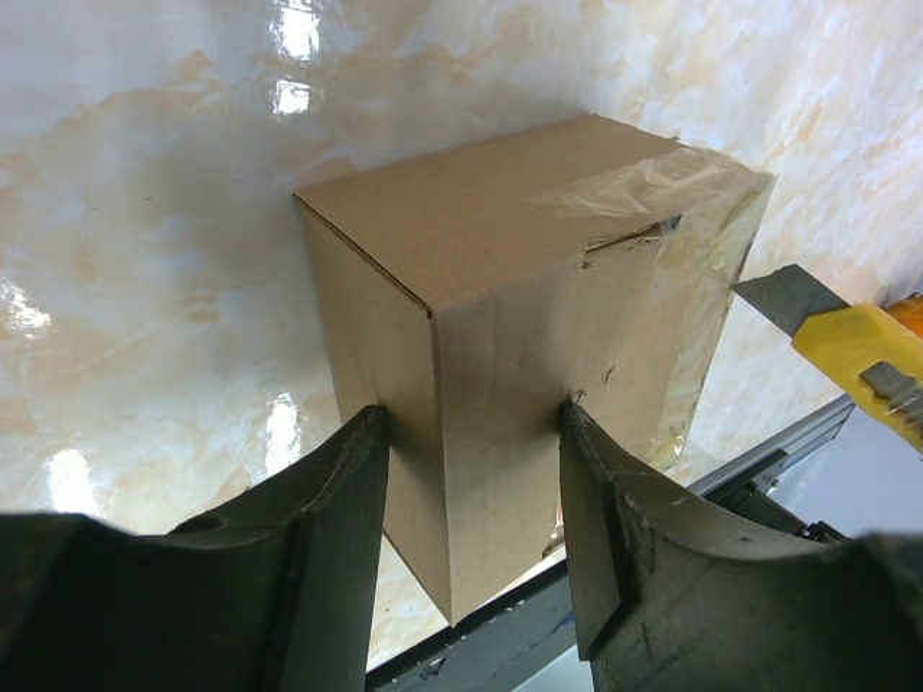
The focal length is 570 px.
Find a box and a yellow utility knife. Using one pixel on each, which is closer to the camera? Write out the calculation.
Box: pixel (505, 277), depth ≈ 10.2 cm
Yellow utility knife: pixel (857, 345), depth ≈ 14.0 cm
Depths: 10.2 < 14.0
Closer to the camera: box
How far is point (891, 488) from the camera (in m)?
0.718
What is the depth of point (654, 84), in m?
0.187
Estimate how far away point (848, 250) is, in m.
0.400
